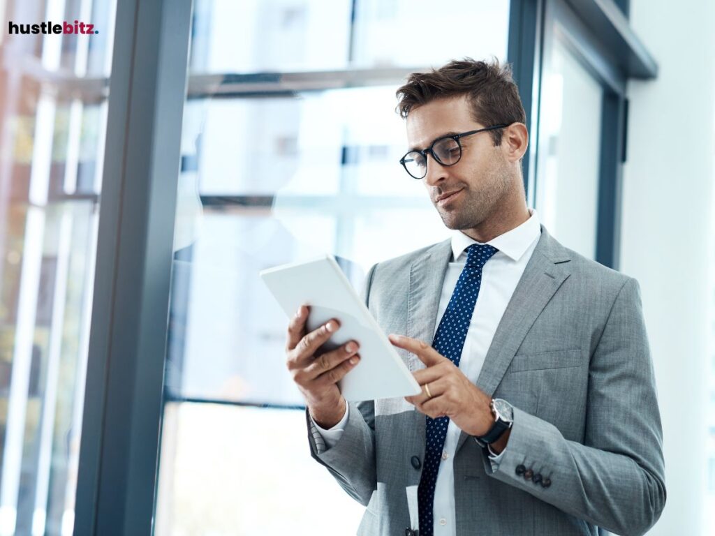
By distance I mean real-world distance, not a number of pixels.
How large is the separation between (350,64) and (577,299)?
2.76 ft

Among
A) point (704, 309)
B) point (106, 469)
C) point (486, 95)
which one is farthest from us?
point (704, 309)

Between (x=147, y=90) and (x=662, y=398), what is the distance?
2.84m

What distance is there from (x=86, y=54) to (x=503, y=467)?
102 centimetres

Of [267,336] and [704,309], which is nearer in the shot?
[267,336]

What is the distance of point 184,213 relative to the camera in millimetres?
1444

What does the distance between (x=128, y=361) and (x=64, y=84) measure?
502 millimetres

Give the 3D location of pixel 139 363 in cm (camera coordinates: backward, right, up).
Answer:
(-127, -37, -16)

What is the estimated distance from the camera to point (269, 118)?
1664mm

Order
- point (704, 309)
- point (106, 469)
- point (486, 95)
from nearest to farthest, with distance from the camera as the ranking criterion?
point (106, 469) < point (486, 95) < point (704, 309)

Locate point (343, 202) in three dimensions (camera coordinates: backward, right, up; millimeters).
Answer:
(-1853, -35, 163)

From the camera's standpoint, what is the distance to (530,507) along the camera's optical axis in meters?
1.35

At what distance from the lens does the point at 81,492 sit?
1.28 metres

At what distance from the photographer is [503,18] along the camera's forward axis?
7.48 feet

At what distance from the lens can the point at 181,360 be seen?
1.45 metres

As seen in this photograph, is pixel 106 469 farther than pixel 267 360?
No

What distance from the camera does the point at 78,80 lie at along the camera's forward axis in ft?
4.38

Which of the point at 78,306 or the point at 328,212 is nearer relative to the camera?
the point at 78,306

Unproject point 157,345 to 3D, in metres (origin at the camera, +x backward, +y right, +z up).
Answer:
(-1.32, -0.35, -0.14)

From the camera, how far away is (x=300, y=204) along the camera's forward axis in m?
1.76

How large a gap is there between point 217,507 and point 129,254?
1.96ft

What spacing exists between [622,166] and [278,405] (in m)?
2.45

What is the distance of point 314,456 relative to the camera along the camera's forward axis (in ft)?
4.75
